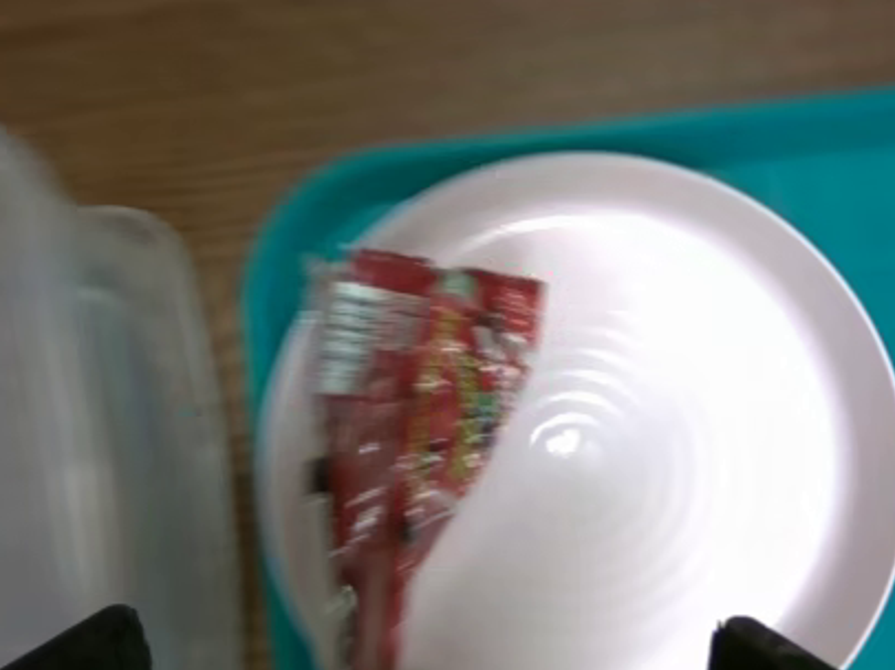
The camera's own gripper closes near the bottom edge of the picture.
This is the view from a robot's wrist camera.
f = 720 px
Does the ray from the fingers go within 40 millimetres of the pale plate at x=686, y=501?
no
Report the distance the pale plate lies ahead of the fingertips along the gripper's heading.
about 118 millimetres
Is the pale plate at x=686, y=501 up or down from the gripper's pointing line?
down
